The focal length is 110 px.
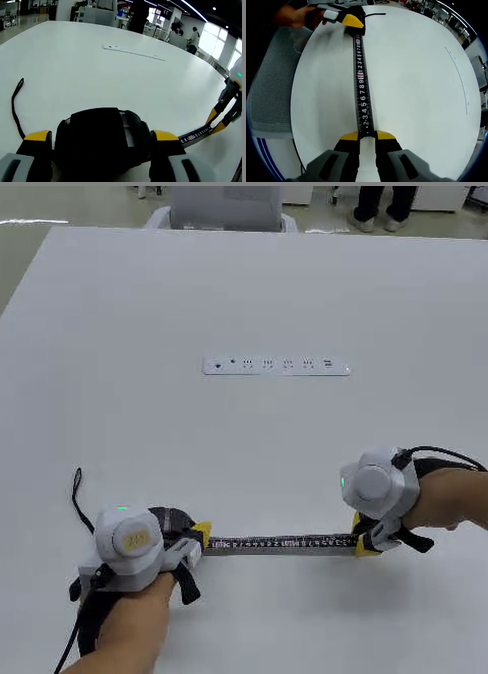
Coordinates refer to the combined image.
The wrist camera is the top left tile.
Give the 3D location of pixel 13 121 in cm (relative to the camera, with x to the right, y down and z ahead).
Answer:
(-15.3, 5.0, 10.3)

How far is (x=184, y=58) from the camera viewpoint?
783 mm

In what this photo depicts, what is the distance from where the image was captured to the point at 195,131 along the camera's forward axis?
0.184 m

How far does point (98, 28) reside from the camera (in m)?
0.704

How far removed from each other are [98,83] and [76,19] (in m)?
3.180

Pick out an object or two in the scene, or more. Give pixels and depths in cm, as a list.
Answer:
- black tape measure case [100,140]: 6.3 cm

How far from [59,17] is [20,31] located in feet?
7.154

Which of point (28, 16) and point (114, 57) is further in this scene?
point (28, 16)

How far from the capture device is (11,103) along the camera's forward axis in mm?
118

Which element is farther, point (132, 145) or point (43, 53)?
point (43, 53)

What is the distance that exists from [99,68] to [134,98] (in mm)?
118

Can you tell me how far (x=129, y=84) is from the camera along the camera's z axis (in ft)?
0.859

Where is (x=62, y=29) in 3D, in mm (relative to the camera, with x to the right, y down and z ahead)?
(-325, -342, 499)

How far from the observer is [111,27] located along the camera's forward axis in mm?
855

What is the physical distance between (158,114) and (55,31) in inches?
22.80

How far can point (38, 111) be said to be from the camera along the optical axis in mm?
134

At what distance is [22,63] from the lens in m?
0.196

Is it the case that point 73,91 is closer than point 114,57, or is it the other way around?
point 73,91
